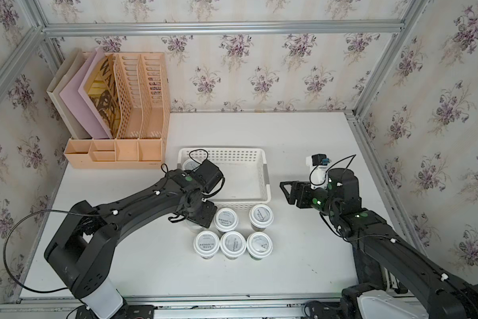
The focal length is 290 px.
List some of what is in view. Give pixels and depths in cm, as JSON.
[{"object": "yellow black patterned book", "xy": [109, 110], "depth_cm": 103.6}, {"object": "beige folder", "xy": [73, 125], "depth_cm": 96.3}, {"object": "pink folder", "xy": [85, 112], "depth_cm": 93.5}]
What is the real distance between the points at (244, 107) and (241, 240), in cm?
61.8
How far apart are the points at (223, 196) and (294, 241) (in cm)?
25.9
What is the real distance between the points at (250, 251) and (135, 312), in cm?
34.2
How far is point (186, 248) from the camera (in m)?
0.869
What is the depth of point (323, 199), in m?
0.733
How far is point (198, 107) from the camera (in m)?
1.255
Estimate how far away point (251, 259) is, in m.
0.847
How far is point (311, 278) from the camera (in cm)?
83.0
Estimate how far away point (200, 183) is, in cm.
68.4
